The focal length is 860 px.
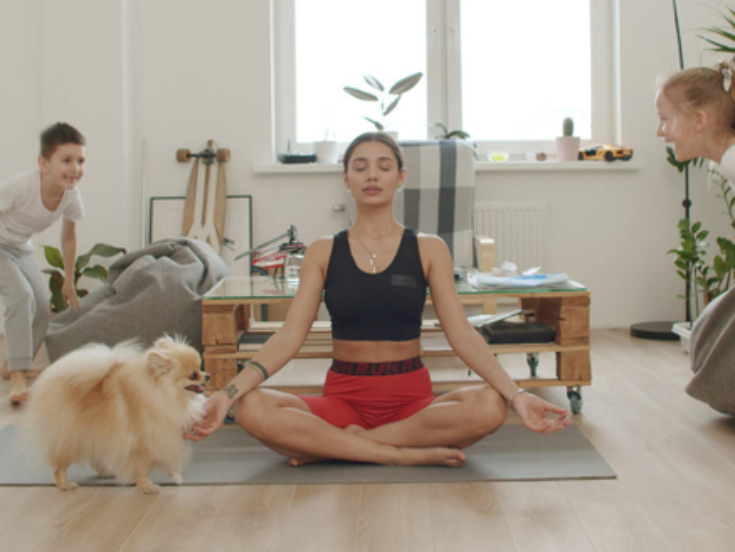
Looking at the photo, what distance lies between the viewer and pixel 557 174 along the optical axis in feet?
15.1

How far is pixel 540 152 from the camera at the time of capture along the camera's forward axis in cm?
471

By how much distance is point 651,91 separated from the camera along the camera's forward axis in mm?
4523

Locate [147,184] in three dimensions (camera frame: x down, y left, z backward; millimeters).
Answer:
(-490, 1176, -4687)

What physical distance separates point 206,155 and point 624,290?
2350mm

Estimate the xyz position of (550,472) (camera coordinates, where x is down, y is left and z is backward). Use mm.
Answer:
(483, -452, -2112)

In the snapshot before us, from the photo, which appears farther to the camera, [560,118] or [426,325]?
[560,118]

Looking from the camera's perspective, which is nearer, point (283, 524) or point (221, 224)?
point (283, 524)

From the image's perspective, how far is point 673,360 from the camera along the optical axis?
3.68 meters

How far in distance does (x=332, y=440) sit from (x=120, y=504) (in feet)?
1.64

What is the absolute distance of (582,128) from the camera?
15.8ft

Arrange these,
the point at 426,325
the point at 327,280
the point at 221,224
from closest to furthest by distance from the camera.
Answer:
the point at 327,280 → the point at 426,325 → the point at 221,224

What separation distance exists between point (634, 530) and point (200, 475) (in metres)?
1.04

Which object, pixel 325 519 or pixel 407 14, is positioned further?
pixel 407 14

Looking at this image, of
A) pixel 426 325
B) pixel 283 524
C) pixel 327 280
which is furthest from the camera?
pixel 426 325

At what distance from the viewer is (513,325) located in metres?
2.83

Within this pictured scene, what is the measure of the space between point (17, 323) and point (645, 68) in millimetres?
3310

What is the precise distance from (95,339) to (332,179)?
1.67 metres

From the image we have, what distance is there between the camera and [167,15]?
182 inches

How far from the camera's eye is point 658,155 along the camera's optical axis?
4.58 meters

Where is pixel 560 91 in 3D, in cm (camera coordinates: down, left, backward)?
(-104, -109, -481)

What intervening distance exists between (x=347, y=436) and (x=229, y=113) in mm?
2899

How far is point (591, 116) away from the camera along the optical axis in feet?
15.7
